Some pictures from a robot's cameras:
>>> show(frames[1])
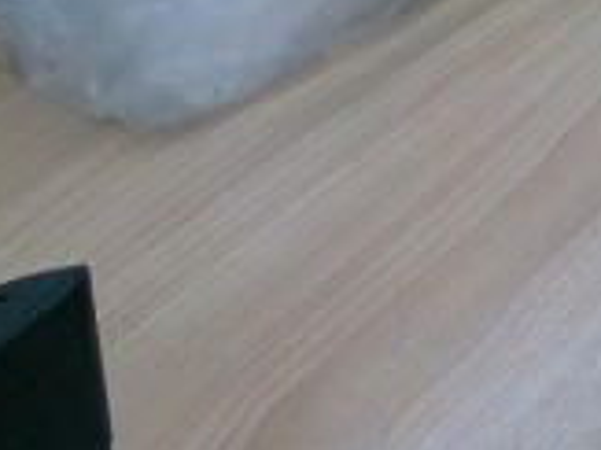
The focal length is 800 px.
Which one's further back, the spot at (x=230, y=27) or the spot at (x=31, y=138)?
The more distant is the spot at (x=31, y=138).
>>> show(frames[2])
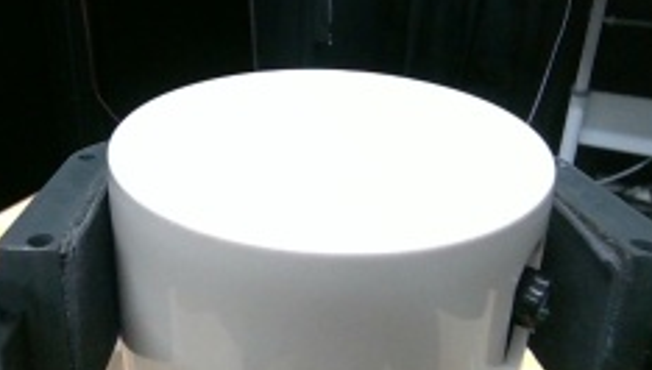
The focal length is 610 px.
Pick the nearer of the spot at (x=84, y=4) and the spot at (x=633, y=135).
Pretty sure it's the spot at (x=84, y=4).
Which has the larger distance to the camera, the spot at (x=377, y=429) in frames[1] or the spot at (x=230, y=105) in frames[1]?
The more distant is the spot at (x=230, y=105) in frames[1].
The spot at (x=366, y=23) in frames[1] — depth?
25.1 centimeters or so.
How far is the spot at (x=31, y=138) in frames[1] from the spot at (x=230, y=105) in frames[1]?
Close to 6.8 centimeters.
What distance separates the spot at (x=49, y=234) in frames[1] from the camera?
The spot at (x=49, y=234) in frames[1] sits about 22.6 centimeters away.
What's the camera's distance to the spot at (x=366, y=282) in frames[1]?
17.6 centimeters or so.
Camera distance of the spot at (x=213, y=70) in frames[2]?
132.2 centimeters, roughly.
